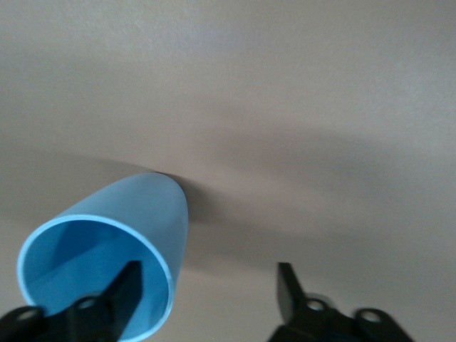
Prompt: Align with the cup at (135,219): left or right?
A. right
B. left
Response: B.

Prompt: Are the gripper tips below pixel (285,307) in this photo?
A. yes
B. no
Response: B.

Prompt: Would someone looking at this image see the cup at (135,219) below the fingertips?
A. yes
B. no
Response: B.

